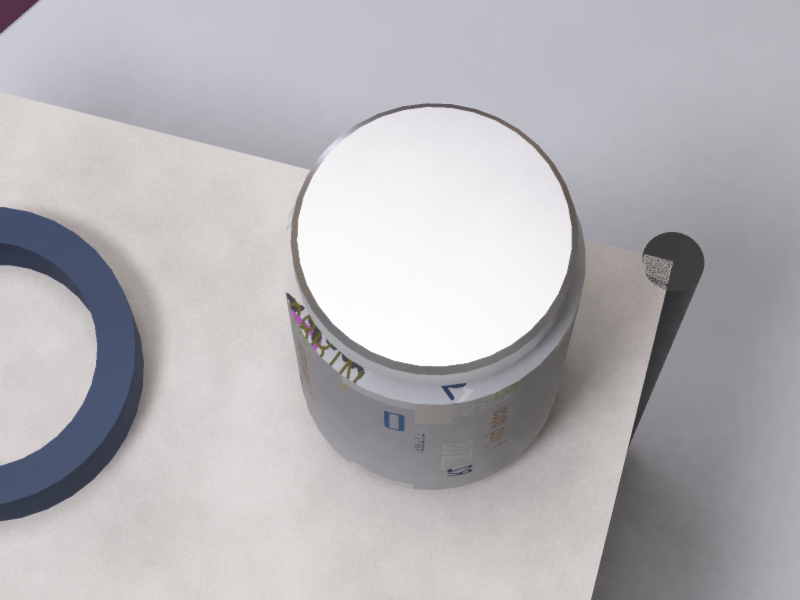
Q: checking depth order, the jar near x=432, y=293 or pixel x=66, y=76 nearer the camera? Return JSON.
A: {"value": "jar near x=432, y=293"}
Q: How much more distant than pixel x=377, y=282 is pixel x=576, y=414 in cm? Return JSON.
A: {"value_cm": 12.8}
Q: Pixel x=482, y=140 vs pixel x=593, y=291: is the first one farther from the camera? Return JSON.
A: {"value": false}
